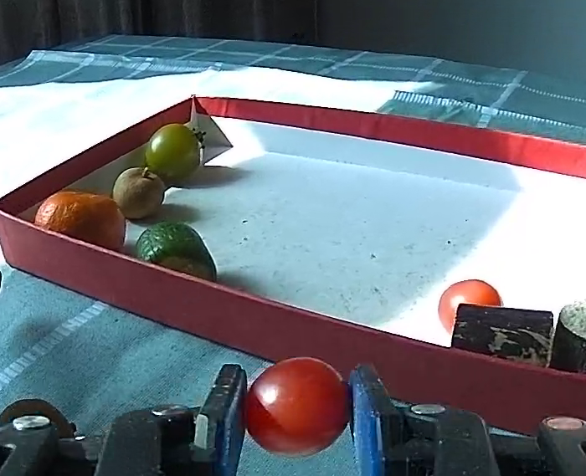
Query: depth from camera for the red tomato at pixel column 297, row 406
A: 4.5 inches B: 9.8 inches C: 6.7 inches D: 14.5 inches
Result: A
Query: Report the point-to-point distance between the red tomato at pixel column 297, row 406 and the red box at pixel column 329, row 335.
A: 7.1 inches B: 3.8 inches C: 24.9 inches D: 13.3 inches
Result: B
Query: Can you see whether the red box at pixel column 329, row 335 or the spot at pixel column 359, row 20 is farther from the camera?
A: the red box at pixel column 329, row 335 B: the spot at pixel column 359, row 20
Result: B
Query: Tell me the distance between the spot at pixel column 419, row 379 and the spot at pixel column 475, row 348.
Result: 0.9 inches
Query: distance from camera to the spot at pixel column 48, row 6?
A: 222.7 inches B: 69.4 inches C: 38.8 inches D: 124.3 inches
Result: C
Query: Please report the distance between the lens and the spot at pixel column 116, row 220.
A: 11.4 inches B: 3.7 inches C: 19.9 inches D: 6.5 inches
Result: A
